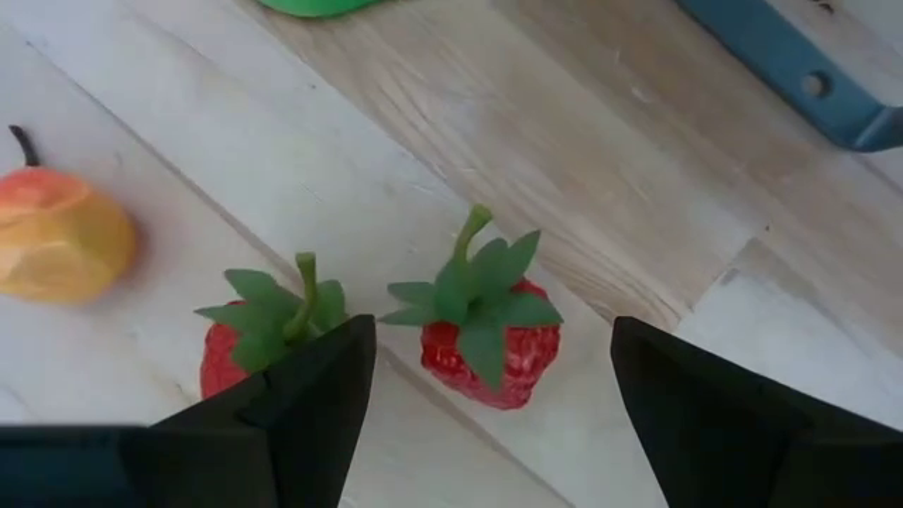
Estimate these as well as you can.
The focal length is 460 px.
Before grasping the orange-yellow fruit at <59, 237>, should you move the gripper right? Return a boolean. False
